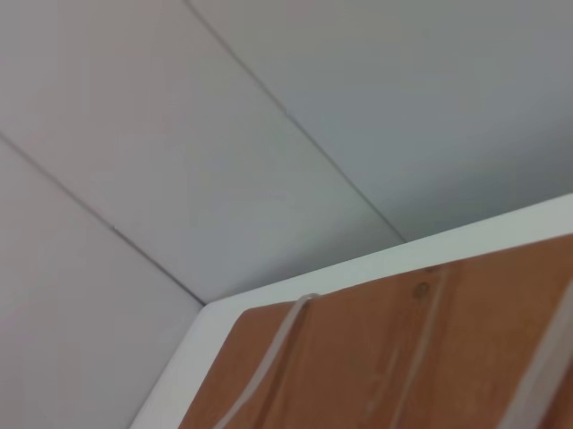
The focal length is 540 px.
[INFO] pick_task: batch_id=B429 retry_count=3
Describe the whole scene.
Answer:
The view is tilted, with plain pale grey panels separated by thin diagonal seams filling the upper part. Below them, a white edge borders a surface with pale stripes running across it. Little else is in view.
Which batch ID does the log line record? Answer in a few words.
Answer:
Batch ID B429
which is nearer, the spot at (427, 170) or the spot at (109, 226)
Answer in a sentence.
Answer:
Looking at the spot at (427, 170) and the spot at (109, 226), the camera sits closer to the spot at (427, 170).
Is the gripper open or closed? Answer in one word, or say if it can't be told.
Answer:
Unclear
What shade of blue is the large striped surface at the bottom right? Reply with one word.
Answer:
Brown
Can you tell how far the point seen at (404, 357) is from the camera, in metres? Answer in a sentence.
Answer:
The camera is separated from the point seen at (404, 357) by 0.275 m.
